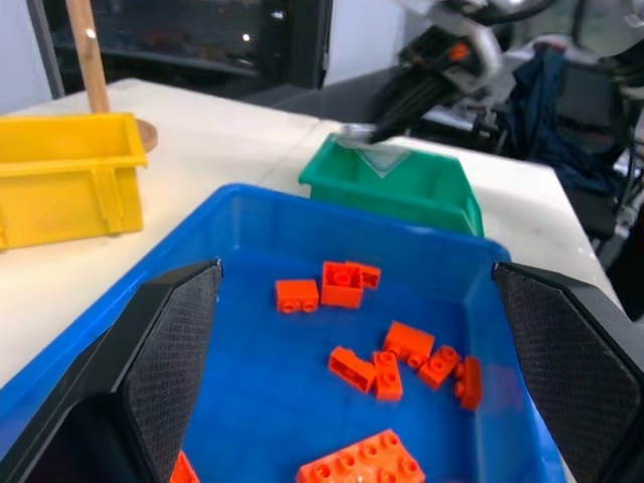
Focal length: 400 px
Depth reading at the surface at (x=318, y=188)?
The camera sees the surface at (x=318, y=188) at a depth of 33.0 cm.

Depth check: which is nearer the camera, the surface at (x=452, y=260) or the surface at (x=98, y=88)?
The surface at (x=452, y=260) and the surface at (x=98, y=88) differ in depth, and the closer of them is the surface at (x=452, y=260).

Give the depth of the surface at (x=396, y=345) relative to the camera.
The surface at (x=396, y=345) has a depth from the camera of 26.2 cm.

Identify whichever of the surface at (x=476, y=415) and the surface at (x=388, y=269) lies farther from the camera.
Comparing the surface at (x=388, y=269) and the surface at (x=476, y=415), the more distant object is the surface at (x=388, y=269).

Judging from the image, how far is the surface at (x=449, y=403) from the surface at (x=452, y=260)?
Going straight from the surface at (x=449, y=403) to the surface at (x=452, y=260) covers 11.4 cm.

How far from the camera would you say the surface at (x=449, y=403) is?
From the viewpoint of this photo, the surface at (x=449, y=403) is 24.4 cm away.

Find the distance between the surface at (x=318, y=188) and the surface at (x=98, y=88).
In the real scene, the surface at (x=318, y=188) and the surface at (x=98, y=88) are separated by 32.5 cm, point to point.

